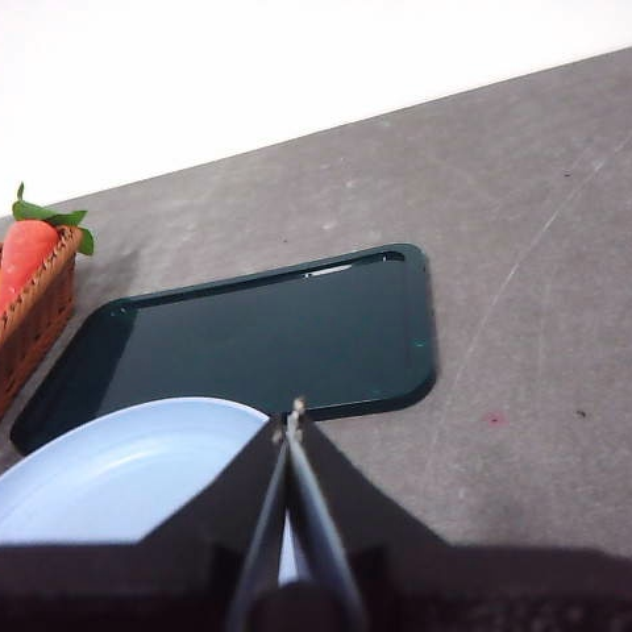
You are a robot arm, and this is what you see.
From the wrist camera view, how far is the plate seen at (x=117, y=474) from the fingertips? approx 21 cm
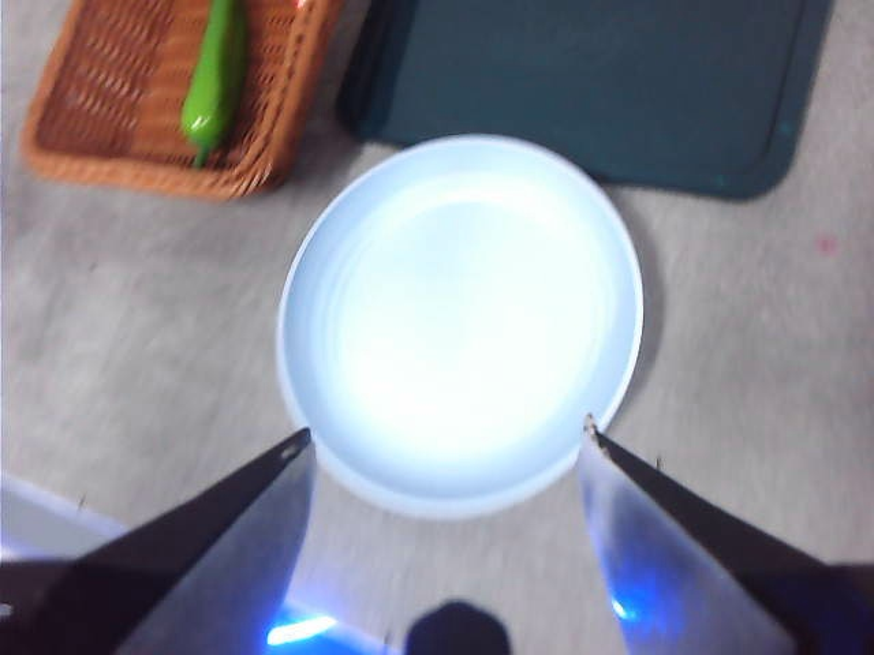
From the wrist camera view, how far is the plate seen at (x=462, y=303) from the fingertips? approx 21 cm
